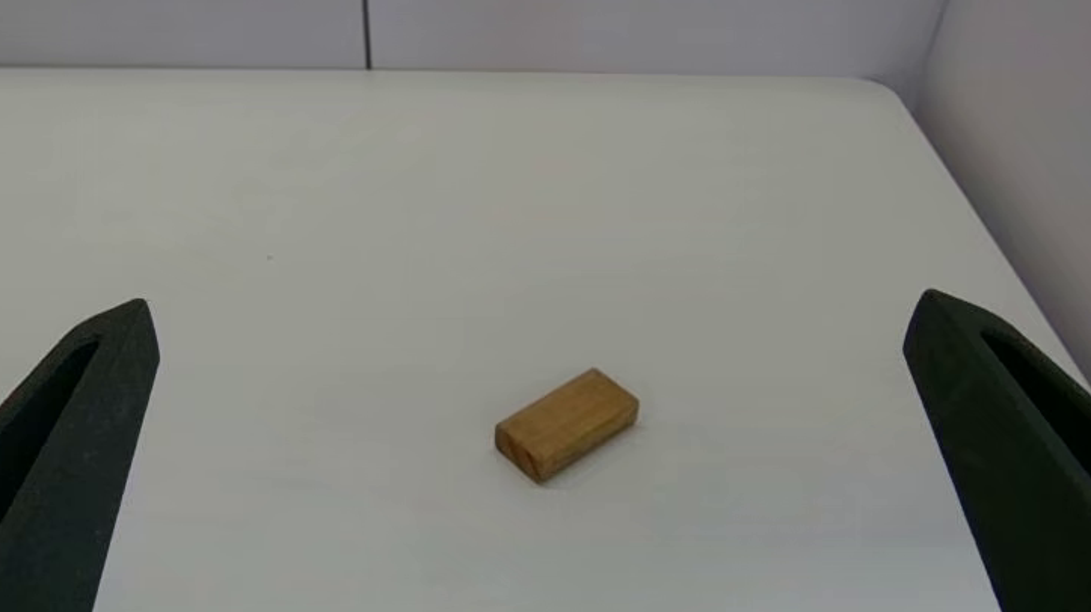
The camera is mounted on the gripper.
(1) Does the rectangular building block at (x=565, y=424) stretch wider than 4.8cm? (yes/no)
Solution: No.
